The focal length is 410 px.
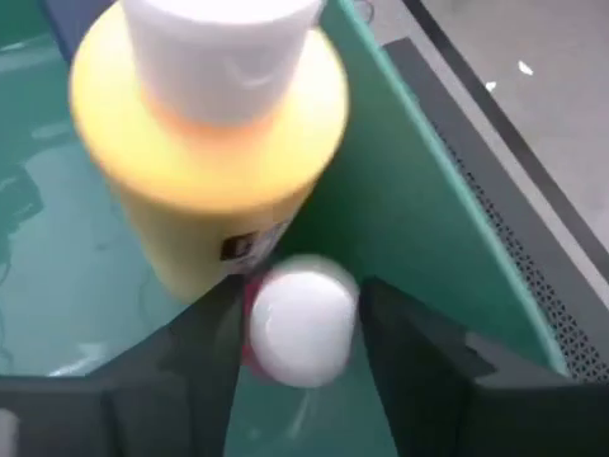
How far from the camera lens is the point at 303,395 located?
0.604 feet

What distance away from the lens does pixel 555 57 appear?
5.077 feet

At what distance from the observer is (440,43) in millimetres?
1455

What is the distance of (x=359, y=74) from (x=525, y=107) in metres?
1.570

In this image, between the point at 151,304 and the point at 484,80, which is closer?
the point at 151,304

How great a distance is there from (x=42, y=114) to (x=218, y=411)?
19.7 centimetres

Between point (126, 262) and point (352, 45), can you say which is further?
point (126, 262)

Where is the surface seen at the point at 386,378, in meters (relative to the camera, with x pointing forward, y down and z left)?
(0.092, 0.033, -0.018)

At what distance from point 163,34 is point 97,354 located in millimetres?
167

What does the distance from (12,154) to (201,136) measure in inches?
7.16

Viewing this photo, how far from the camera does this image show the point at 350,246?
0.139 meters

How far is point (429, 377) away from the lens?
0.245 feet

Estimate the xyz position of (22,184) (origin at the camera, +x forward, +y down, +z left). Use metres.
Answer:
(0.189, -0.021, 0.138)

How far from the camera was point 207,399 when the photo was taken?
6.6 centimetres

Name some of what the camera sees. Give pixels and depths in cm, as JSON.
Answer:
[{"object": "small white-capped bottle", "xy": [301, 321], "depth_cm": 9.8}, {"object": "yellow bottle", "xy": [208, 151], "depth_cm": 6.6}]

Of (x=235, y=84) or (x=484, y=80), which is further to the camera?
(x=484, y=80)

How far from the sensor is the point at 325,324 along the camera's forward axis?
0.324 ft

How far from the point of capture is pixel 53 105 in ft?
0.668
